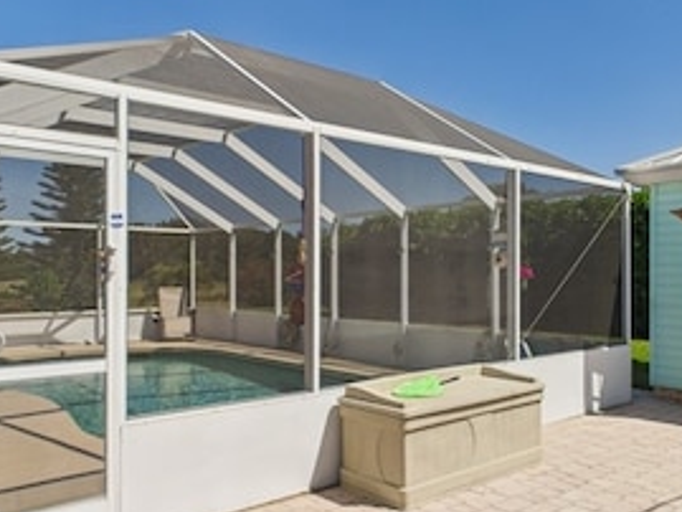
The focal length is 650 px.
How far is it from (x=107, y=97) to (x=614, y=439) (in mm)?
5104

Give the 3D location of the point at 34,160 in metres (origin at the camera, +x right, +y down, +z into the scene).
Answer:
(-1.65, -0.54, 4.10)

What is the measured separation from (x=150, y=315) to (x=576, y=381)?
14.4ft

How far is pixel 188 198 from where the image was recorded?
25.3 ft

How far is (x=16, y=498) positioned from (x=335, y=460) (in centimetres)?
202

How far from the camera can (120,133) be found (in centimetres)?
426

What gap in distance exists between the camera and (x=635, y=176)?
740 centimetres

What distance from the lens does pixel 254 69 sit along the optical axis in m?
5.71

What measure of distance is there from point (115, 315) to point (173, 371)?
4.16 feet

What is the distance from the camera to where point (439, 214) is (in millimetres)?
6938

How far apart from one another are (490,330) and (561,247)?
1.31 meters

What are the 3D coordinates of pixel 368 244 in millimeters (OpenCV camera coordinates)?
(421, -142, 7824)

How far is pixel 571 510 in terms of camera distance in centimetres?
425

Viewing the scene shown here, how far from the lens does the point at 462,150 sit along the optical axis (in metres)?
6.06

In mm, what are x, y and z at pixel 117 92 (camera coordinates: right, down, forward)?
(-1257, -981, 4212)

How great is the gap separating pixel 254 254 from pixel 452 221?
3.95 meters

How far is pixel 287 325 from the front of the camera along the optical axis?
8.10 metres

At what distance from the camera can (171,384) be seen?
5029mm
